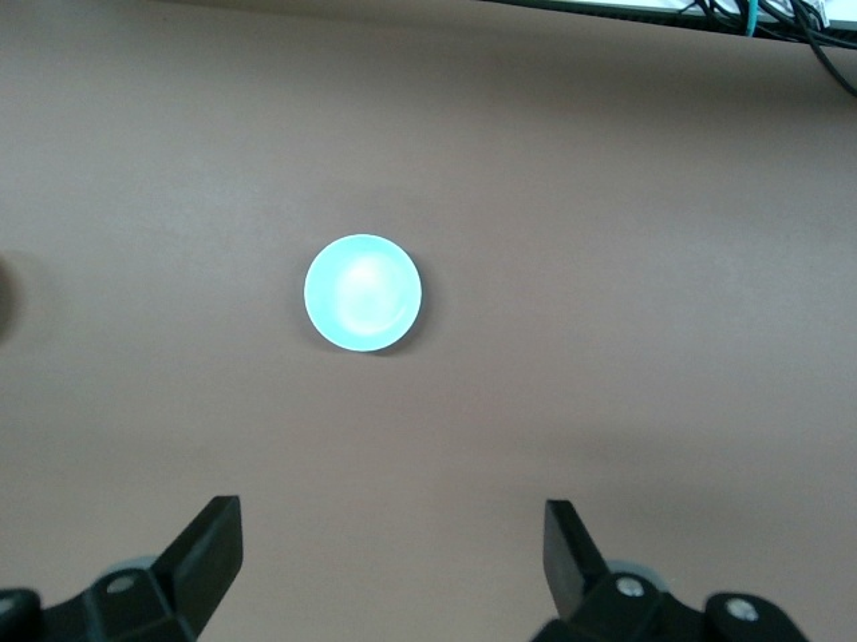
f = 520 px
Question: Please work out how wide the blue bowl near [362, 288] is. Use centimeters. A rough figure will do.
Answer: 12 cm

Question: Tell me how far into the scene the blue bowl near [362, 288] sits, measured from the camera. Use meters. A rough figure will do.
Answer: 0.57 m

